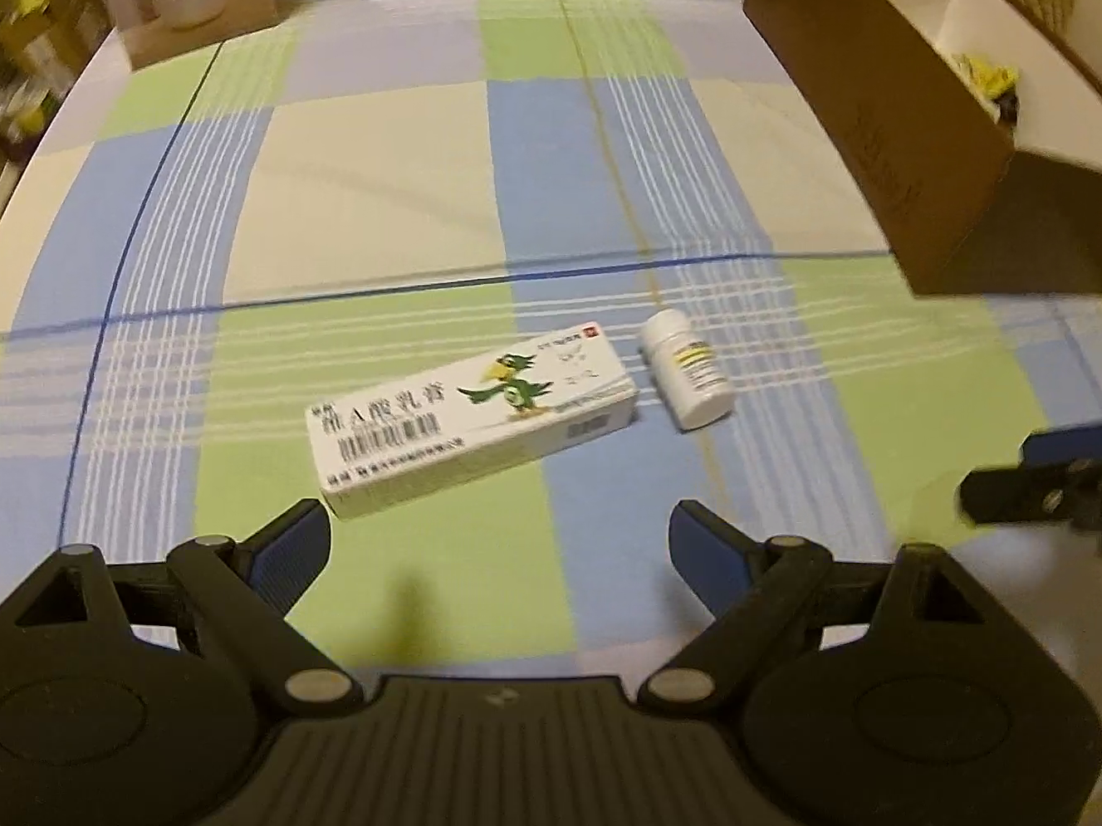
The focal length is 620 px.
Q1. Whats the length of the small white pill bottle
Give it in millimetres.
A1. It measures roughly 53 millimetres.

